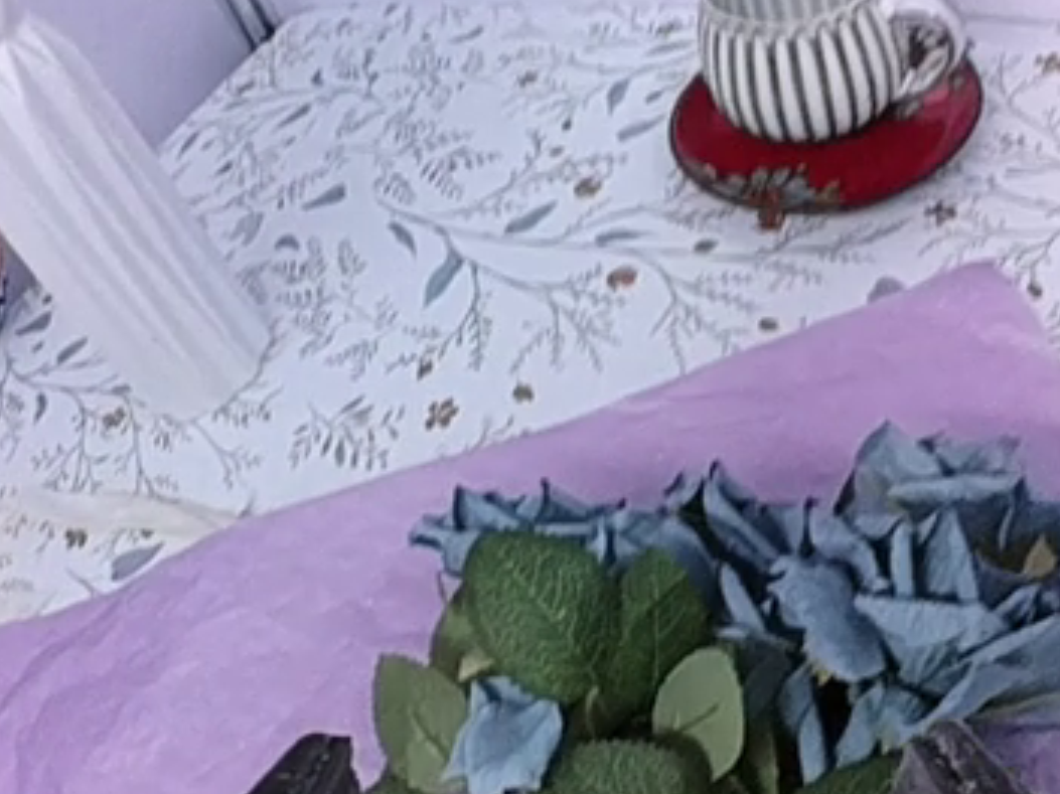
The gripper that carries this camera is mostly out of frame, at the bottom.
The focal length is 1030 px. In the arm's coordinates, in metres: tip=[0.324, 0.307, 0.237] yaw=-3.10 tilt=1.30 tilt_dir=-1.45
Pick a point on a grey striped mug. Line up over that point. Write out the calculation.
Grey striped mug: pixel (813, 46)
Going straight down, the gripper lands: below the image
Error right in the image ≈ 0.052 m
Error up in the image ≈ 0.357 m
Image right, in the arm's axes = (cos(yaw), sin(yaw)) = (cos(-3.10), sin(-3.10)) = (-0.999, -0.042)
Image up, in the arm's axes = (-sin(yaw), cos(yaw)) = (0.042, -0.999)
Move = error right * image right + error up * image up = 0.052 * (-0.999, -0.042) + 0.357 * (0.042, -0.999) = (-0.037, -0.359) m
Target = tip + move = (0.324, 0.307) + (-0.037, -0.359) = (0.287, -0.052) m
Distance to move = sqrt((-0.037)^2 + (-0.359)^2) = 0.361 m
Lined up to begin with (within 0.02 m)? 0.361 >= 0.02, so no
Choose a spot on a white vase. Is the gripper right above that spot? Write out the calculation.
White vase: pixel (37, 137)
Going straight down, the gripper lands: below the image
Error right in the image ≈ -0.264 m
Error up in the image ≈ 0.290 m
Image right, in the arm's axes = (cos(yaw), sin(yaw)) = (cos(-3.10), sin(-3.10)) = (-0.999, -0.042)
Image up, in the arm's axes = (-sin(yaw), cos(yaw)) = (0.042, -0.999)
Move = error right * image right + error up * image up = -0.264 * (-0.999, -0.042) + 0.290 * (0.042, -0.999) = (0.276, -0.279) m
Target = tip + move = (0.324, 0.307) + (0.276, -0.279) = (0.600, 0.028) m
Distance to move = sqrt(0.276^2 + (-0.279)^2) = 0.392 m
Lined up (within 0.02 m)? 0.392 >= 0.02, so no
